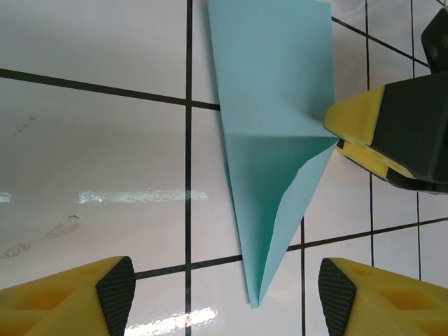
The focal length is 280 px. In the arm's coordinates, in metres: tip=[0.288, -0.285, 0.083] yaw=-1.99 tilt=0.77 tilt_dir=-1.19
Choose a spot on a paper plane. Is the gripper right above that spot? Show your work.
Paper plane: pixel (274, 141)
Going straight down, the gripper lands at: (151, 237)
Offset right in the image ≈ 0.086 m
Offset up in the image ≈ 0.062 m
Image right, in the arm's axes = (cos(yaw), sin(yaw)) = (cos(-1.99), sin(-1.99)) = (-0.407, -0.913)
Image up, in the arm's axes = (-sin(yaw), cos(yaw)) = (0.913, -0.407)
Move = offset right × image right + offset up × image up = 0.086 × (-0.407, -0.913) + 0.062 × (0.913, -0.407) = (0.022, -0.104) m
Target = tip + move = (0.288, -0.285) + (0.022, -0.104) = (0.310, -0.389) m
Length of the move = √(0.022² + (-0.104)²) = 0.106 m
Lined up (within 0.02 m)? 0.106 ≥ 0.02, so no
